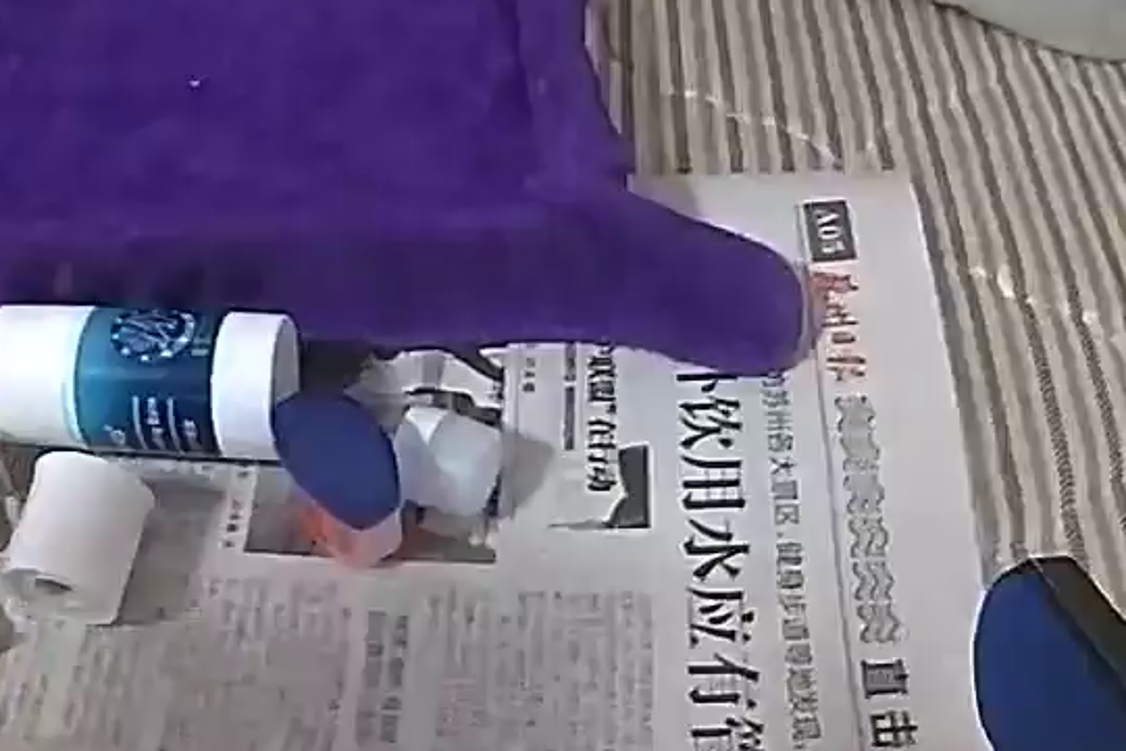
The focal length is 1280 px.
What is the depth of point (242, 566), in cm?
29.3
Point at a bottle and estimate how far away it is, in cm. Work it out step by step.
Pixel: (69, 377)
Edges: (134, 451), (140, 308)
Size in the image = √((140 − 134)² + (451 − 308)²) = 143 px
Actual size ≈ 3.5 cm
Distance from the camera = focal length × actual size ÷ size in the image = 1280 × 3.5 ÷ 143 = 31.3 cm
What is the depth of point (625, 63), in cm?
41.1
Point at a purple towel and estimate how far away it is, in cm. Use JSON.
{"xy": [288, 67], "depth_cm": 41.0}
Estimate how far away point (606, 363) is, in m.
0.326
